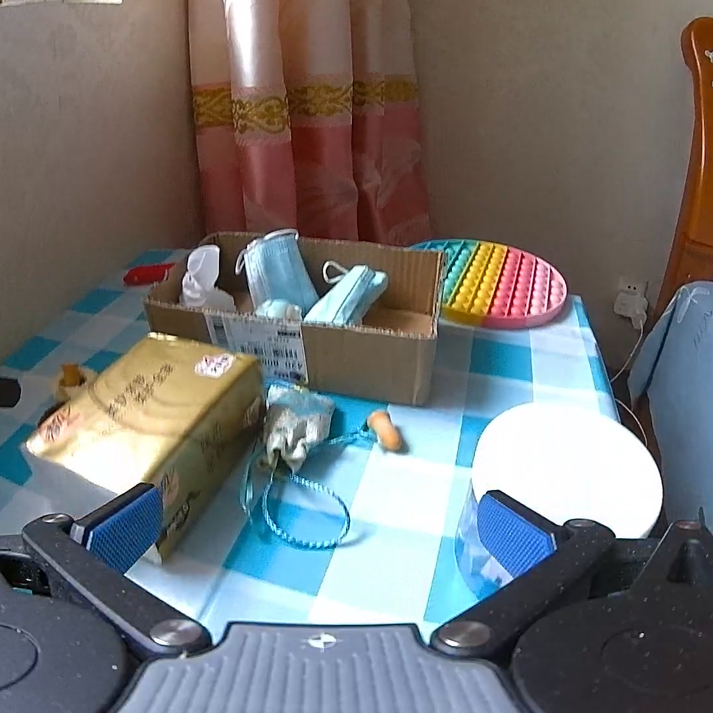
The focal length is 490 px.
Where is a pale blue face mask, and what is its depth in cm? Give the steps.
Position in the image: (271, 260)
Edges: (248, 287), (305, 267)
Size in pixels = √((305 - 248)² + (287 - 267)²) = 60 px
Physical size ≈ 5.2 cm
Depth = focal length × physical size / size in pixels = 490 × 5.2 / 60 = 42.5 cm
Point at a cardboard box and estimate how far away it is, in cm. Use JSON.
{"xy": [172, 414], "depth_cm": 26.6}
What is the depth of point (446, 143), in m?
1.038
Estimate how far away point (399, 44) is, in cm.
82.3
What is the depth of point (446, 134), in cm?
102.8
